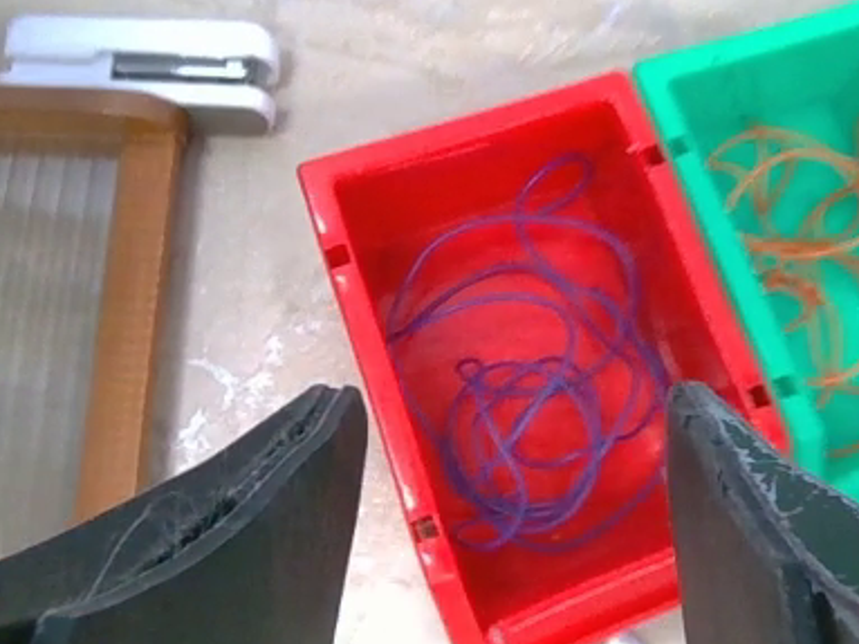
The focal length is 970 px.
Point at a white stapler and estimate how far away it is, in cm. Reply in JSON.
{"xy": [200, 63], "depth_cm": 38.3}
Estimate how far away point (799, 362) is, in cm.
39.3
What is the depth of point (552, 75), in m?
0.427
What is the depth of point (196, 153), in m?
0.395
